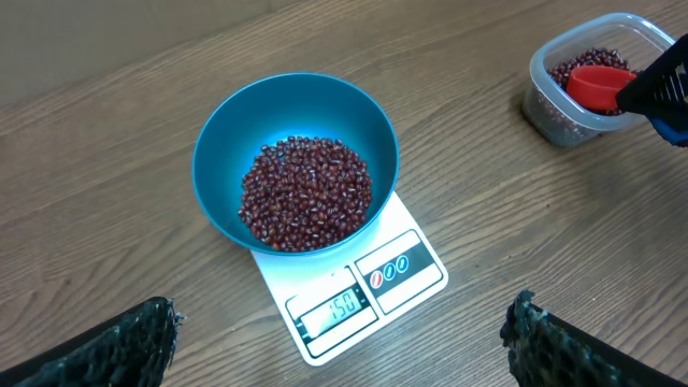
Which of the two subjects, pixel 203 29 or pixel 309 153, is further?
pixel 203 29

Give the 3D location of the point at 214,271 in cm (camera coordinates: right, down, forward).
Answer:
(-13.1, 7.6, 34.7)

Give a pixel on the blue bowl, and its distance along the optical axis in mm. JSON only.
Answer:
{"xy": [220, 145], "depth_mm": 310}

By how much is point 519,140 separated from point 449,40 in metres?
0.173

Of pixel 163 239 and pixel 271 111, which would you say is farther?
pixel 163 239

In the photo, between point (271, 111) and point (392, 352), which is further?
point (271, 111)

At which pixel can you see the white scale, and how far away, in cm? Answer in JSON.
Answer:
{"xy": [409, 270], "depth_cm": 32.9}

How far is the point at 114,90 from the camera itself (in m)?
0.443

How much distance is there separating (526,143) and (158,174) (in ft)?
1.392

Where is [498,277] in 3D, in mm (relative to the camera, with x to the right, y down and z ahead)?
(151, 82, 343)

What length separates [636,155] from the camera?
399 millimetres

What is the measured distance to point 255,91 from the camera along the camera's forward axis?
0.315 metres

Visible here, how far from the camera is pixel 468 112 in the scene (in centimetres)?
42.5

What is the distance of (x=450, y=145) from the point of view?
0.406 metres

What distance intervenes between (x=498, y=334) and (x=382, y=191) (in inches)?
6.80

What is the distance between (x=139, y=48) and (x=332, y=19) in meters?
0.261

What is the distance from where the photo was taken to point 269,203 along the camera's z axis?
0.321m

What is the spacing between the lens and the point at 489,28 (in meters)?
0.484

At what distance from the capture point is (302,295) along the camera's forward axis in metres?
0.317
